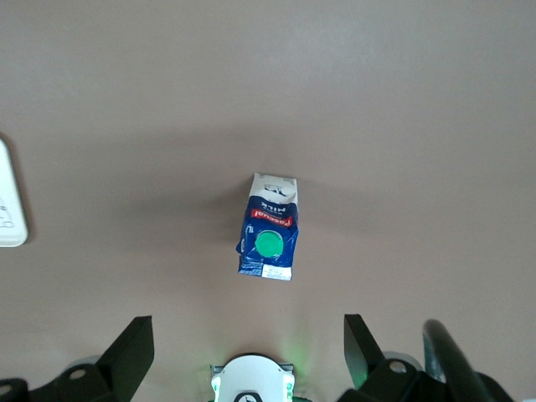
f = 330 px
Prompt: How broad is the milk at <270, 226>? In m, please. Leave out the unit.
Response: 0.071

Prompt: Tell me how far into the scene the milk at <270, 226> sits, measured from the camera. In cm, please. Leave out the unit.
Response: 40.9

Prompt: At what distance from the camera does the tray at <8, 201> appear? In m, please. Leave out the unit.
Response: 0.589

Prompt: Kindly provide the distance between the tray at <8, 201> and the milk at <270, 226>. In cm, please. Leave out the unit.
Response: 51.3

